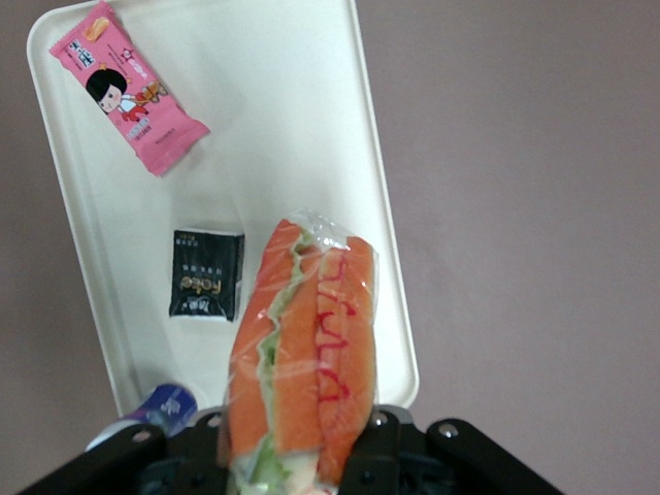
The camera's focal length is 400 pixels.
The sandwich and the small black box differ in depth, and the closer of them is the sandwich.
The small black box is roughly 0.054m across.
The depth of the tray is 0.326m.
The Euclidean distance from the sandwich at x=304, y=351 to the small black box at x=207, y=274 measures 0.222m.
